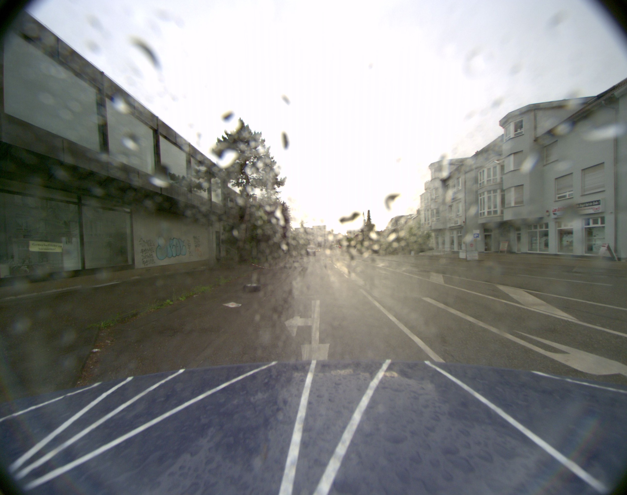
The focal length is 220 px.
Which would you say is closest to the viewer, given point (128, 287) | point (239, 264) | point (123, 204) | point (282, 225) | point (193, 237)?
point (128, 287)

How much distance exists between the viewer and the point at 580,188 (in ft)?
48.1

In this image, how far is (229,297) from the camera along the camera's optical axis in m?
7.51

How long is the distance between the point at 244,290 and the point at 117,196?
5.94m

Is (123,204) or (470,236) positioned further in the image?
(470,236)

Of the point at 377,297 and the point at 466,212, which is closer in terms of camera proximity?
the point at 377,297

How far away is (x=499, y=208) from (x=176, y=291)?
2598 centimetres

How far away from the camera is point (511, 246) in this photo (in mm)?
22582

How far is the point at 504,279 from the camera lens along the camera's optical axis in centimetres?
954

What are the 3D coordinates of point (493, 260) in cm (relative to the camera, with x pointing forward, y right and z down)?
(1729, 1405, 85)

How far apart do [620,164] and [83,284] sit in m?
26.5

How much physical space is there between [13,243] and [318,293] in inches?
402

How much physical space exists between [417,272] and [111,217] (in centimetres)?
1627

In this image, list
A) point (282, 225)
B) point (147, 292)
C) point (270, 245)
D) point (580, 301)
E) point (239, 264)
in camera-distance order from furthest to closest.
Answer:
point (282, 225), point (270, 245), point (239, 264), point (147, 292), point (580, 301)

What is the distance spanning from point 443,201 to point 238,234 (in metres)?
25.9

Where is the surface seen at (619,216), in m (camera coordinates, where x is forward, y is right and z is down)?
(12.51, 17.32, -1.91)

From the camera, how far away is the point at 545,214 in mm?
17513

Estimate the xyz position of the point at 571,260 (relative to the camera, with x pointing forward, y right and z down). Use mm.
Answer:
(14753, 17194, 698)

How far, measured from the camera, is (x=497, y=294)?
6.91 m

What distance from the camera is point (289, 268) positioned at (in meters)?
17.0

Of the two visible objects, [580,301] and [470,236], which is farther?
[470,236]

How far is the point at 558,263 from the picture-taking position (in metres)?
13.9

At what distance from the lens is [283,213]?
28.9 metres
